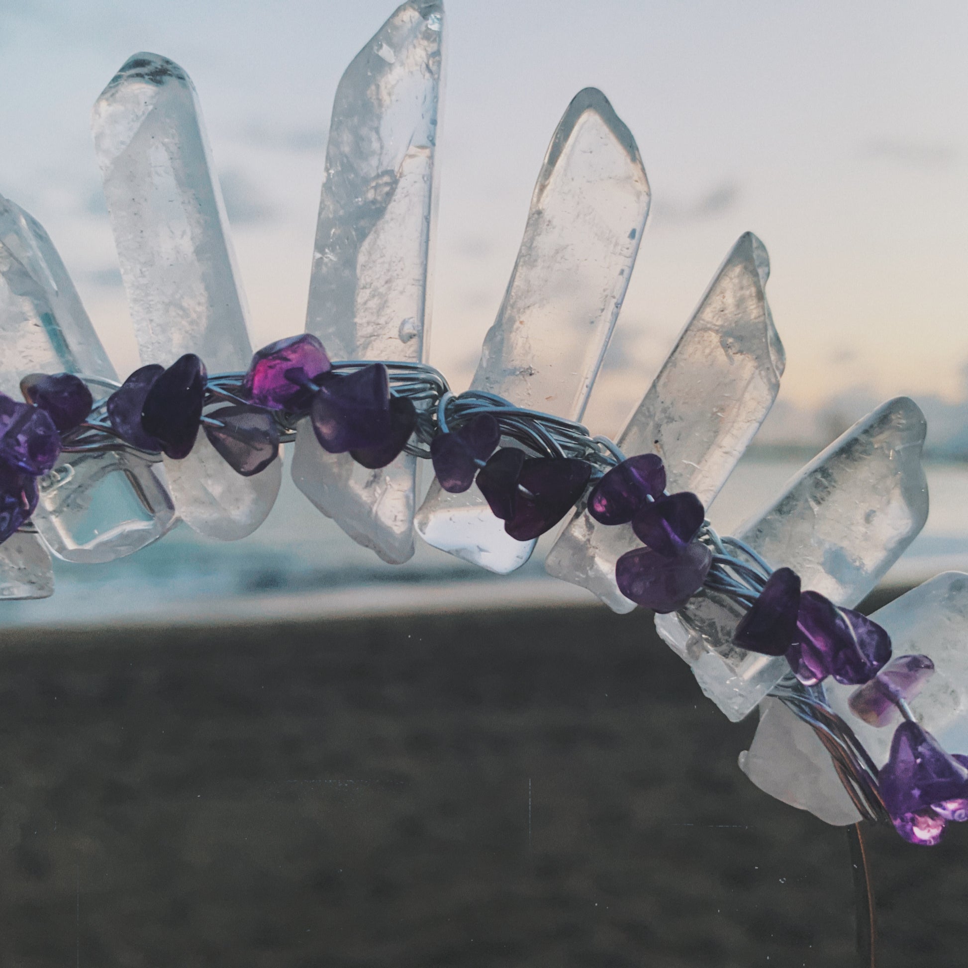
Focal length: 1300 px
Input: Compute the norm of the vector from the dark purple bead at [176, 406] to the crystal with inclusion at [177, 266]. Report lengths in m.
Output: 0.019m.
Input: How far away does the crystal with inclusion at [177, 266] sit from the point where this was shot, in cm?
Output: 12.8cm.
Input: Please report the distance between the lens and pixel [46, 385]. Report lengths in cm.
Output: 11.9cm.
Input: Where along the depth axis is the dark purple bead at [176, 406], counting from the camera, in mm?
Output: 116mm.
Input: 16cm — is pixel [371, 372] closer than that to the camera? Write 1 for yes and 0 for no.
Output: 1
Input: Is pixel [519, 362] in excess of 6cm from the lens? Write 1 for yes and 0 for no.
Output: 1
